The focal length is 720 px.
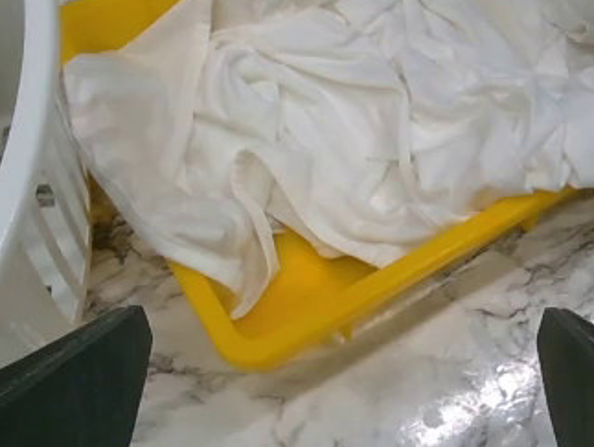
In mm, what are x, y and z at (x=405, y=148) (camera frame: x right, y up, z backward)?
(62, 43, -405)

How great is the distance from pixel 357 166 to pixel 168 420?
0.567 ft

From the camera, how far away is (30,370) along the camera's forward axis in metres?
0.112

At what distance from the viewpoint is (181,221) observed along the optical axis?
1.152 ft

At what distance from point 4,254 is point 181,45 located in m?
0.245

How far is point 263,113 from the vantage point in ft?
1.388

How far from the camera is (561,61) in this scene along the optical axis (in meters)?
0.459

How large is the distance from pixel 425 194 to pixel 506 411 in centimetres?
12.2

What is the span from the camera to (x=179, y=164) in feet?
1.366

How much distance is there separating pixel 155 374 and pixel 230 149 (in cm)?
13.2

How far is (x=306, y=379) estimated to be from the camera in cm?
38.1

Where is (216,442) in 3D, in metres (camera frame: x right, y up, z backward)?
(-0.040, -0.111, -0.367)

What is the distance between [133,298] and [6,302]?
0.443 ft

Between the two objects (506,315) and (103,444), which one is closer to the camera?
(103,444)

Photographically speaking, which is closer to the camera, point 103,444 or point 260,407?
point 103,444

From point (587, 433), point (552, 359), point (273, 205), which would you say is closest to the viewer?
point (587, 433)

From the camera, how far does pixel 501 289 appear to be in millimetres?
402

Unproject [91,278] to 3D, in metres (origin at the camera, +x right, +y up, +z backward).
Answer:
(-0.114, -0.031, -0.414)

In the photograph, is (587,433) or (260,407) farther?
(260,407)

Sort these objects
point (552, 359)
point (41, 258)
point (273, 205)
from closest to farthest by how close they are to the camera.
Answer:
point (552, 359) < point (41, 258) < point (273, 205)

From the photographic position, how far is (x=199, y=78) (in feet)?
1.450

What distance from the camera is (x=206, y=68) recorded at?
0.440 metres

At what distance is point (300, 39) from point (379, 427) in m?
0.236
